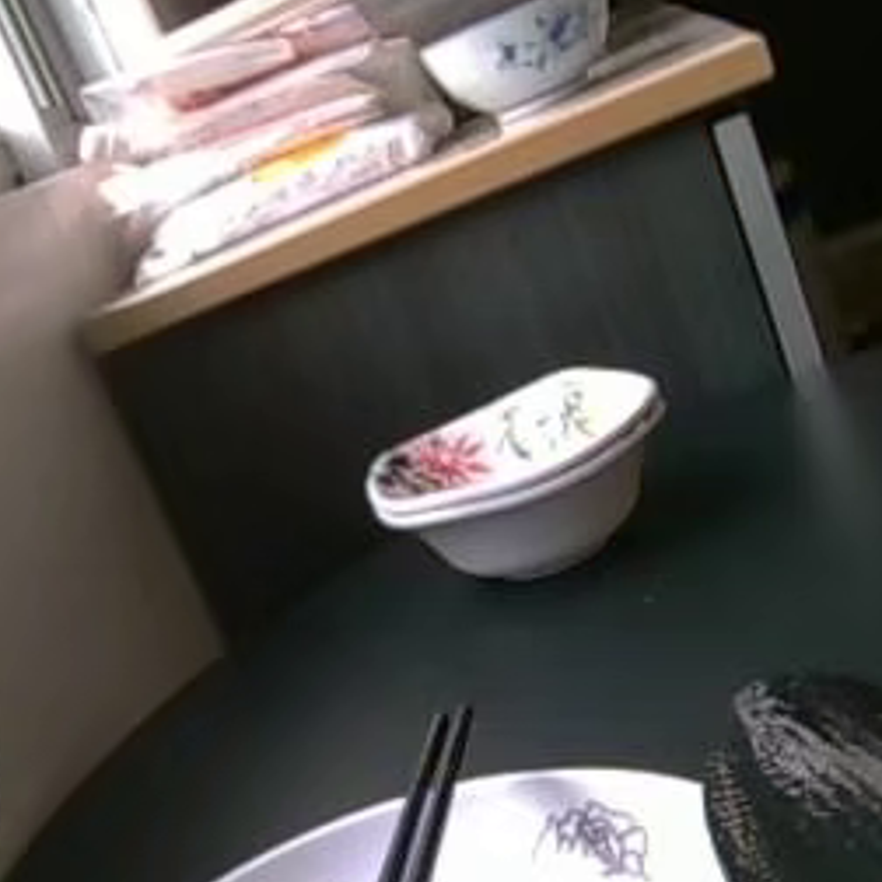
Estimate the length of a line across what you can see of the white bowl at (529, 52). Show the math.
Actual span: about 10.0 cm
Edges: (445, 91), (607, 17)
Span in pixels = sqrt((607 - 445)^2 + (91 - 17)^2) = 178 px
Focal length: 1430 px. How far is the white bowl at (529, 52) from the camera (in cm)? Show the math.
Depth = focal length * actual span / span in pixels = 1430 * 10.0 / 178 = 80.3 cm
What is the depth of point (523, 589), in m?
0.620
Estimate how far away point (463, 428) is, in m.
0.714
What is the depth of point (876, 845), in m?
0.079
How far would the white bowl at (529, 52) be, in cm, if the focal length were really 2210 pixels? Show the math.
Depth = focal length * actual span / span in pixels = 2210 * 10.0 / 178 = 124.2 cm
